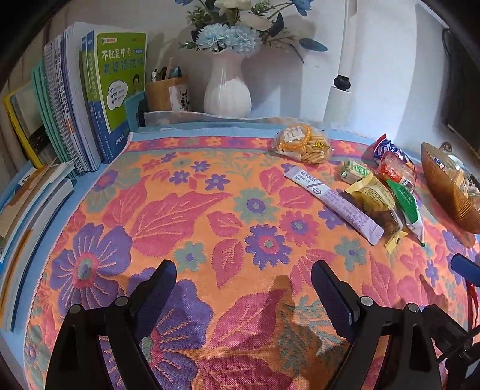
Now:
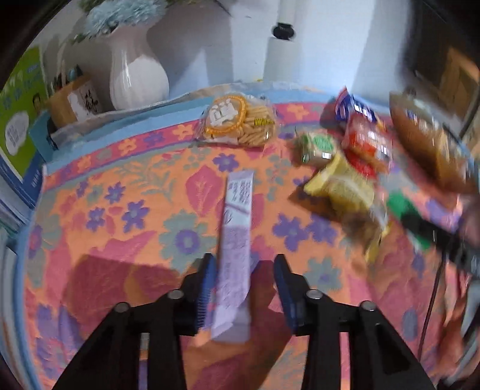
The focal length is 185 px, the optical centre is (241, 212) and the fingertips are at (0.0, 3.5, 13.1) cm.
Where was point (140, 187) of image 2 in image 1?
[223, 167]
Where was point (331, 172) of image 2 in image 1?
[365, 183]
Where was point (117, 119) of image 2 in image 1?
[205, 120]
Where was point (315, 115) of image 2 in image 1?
[359, 152]
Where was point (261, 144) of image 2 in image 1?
[317, 162]
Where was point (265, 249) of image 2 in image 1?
[312, 223]
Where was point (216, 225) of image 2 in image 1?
[279, 201]
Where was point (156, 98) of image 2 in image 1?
[241, 114]
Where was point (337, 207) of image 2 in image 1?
[367, 207]
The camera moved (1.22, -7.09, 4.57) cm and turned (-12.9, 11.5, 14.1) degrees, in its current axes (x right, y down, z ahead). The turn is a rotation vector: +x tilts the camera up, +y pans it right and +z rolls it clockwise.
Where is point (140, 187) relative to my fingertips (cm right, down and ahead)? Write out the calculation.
In image 1: (223, 167)
Lens distortion: large, but it mostly cancels out here
Without the rotation = (223, 167) rotated by (12.9, -11.5, -14.1) degrees = (163, 128)
Shift in y = 128 - 187 = -59 px
Pixels from centre = 128 - 212 = -84 px
Depth = (focal length * move down - pixels from centre * move ahead) / shift = (185 * (-7.09) - (-84) * 4.57) / (-59) = (-1311.65 - (-383.88)) / (-59) = -927.77 / (-59) = 15.7 cm
Right of the camera ~ -9.7 cm
Down from the camera ~ -2.4 cm
From the fingertips = (right, down, depth) - fingertips = (-9.7, -2.4, 15.7) - (0.0, 3.5, 13.1) = (-9.7, -5.9, 2.6) cm
Would the fingertips close on that exact spot? no
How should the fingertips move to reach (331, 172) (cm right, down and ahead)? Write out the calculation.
In image 1: (365, 183)
Lens distortion: too large to triangulate
Depth ~ 14.4 cm
Right of the camera ~ 7.8 cm
Down from the camera ~ -3.4 cm
From the fingertips = (right, down, depth) - fingertips = (7.8, -3.4, 14.4) - (0.0, 3.5, 13.1) = (7.8, -6.9, 1.3) cm
Would the fingertips close on that exact spot? no
